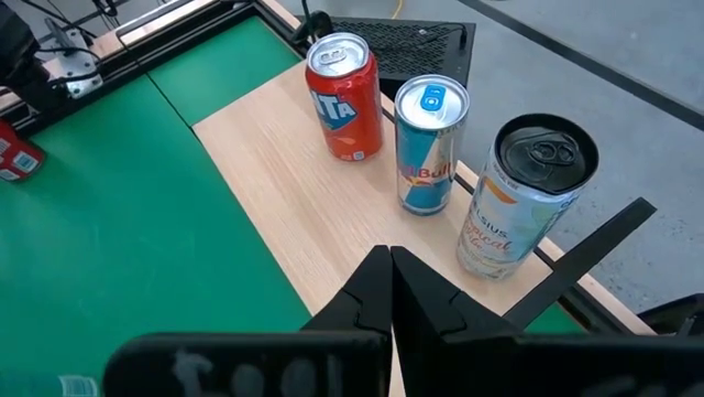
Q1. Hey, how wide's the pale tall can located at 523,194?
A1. 5.1 centimeters.

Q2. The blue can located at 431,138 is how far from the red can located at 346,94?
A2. 9.8 centimeters.

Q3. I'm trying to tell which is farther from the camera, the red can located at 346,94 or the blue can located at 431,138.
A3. The red can.

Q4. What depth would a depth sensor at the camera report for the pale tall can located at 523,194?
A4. 19.3 centimeters.

